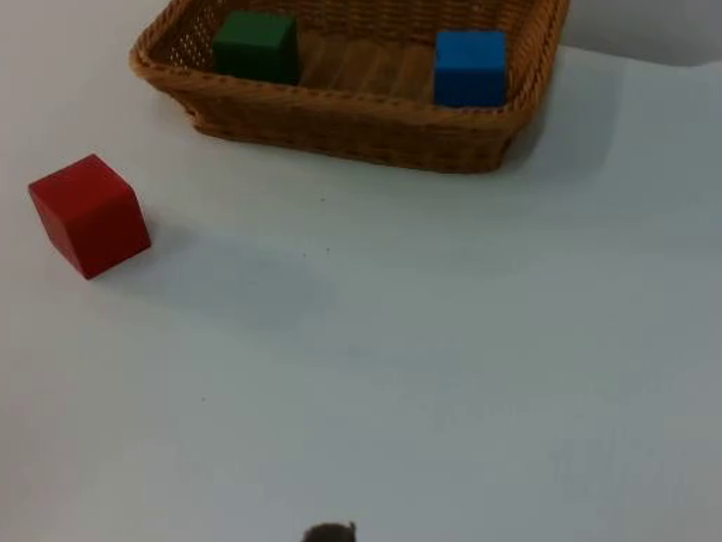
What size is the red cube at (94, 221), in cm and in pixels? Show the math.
Actual span: about 6.7 cm
Opposite edges: (67, 166), (116, 264)
Span in the image = sqrt((116 - 67)^2 + (264 - 166)^2) = 110 px
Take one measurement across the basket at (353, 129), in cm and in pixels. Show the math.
Actual span: about 27.5 cm
Opposite edges: (145, 80), (549, 80)
Span in the image = 549 - 145 = 404 px
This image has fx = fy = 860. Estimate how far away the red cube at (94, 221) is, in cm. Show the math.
Distance from the camera = focal length * actual span / span in the image = 860 * 6.7 / 110 = 52.4 cm
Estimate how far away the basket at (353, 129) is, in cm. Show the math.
Distance from the camera = focal length * actual span / span in the image = 860 * 27.5 / 404 = 58.5 cm
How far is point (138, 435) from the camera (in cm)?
47.5
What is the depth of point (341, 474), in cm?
45.5
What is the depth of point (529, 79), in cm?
58.0
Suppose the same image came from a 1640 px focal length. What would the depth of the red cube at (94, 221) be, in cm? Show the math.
Distance from the camera = focal length * actual span / span in the image = 1640 * 6.7 / 110 = 99.9 cm
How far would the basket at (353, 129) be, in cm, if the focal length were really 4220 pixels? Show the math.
Distance from the camera = focal length * actual span / span in the image = 4220 * 27.5 / 404 = 287.3 cm
